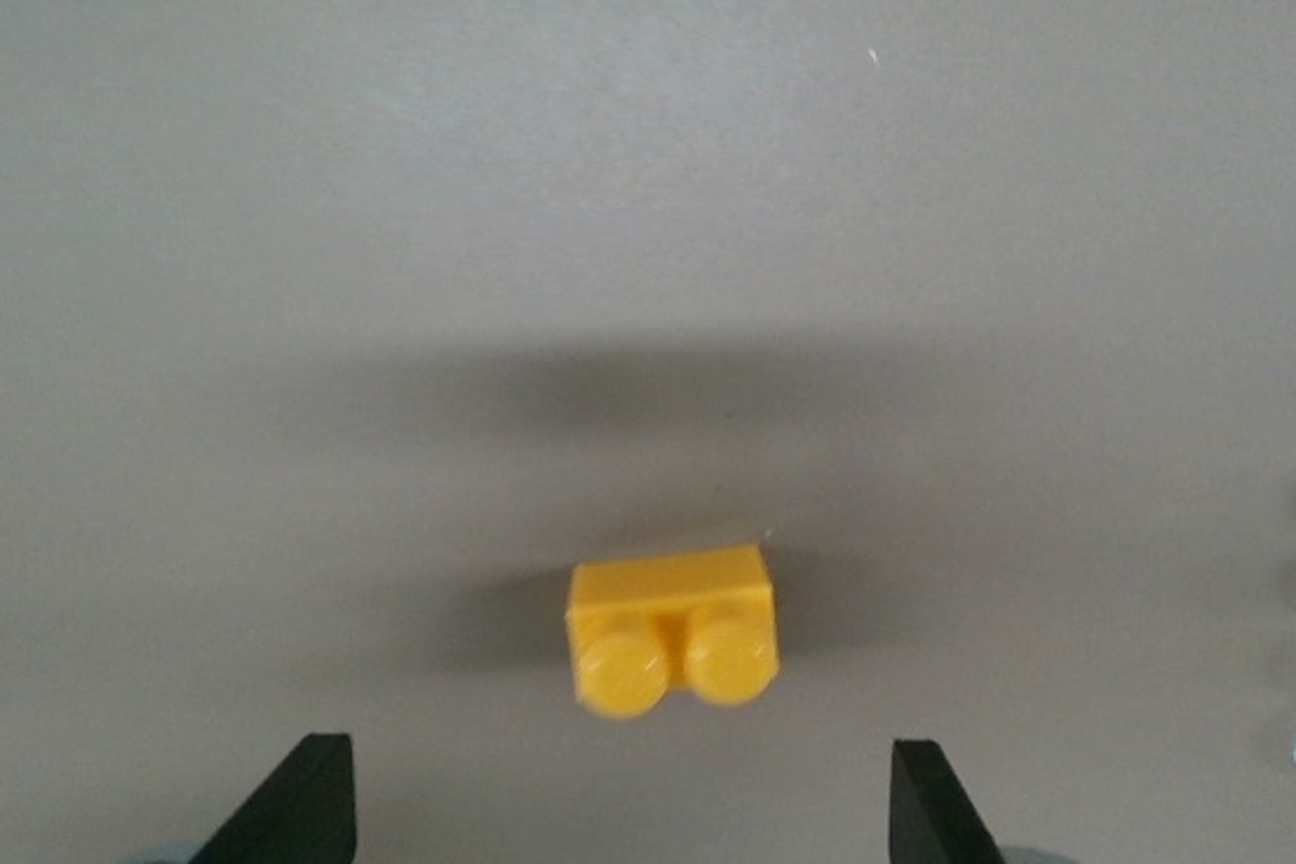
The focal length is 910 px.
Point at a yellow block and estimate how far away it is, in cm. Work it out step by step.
Pixel: (658, 625)
Opposite edges: (571, 643), (774, 621)
Span in pixels = √((774 - 571)² + (643 - 621)²) = 204 px
True span ≈ 6.2 cm
Distance from the camera = focal length × true span / span in pixels = 910 × 6.2 / 204 = 27.7 cm
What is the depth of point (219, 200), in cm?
27.8
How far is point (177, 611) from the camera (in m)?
0.305
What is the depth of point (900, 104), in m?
0.285
